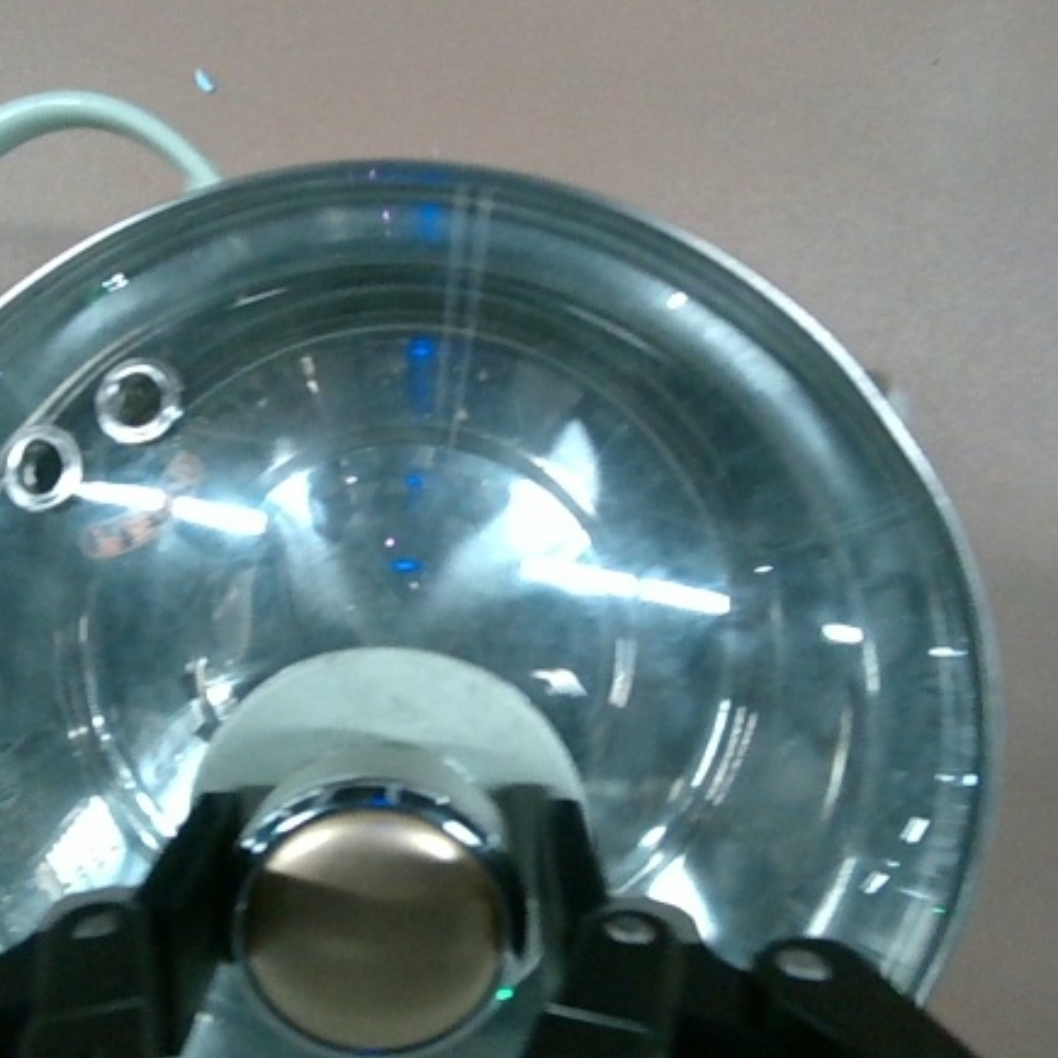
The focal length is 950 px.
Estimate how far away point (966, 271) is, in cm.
31.1
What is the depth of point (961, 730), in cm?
18.3
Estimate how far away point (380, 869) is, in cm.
13.2
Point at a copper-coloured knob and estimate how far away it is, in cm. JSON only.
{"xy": [370, 932], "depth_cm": 13.3}
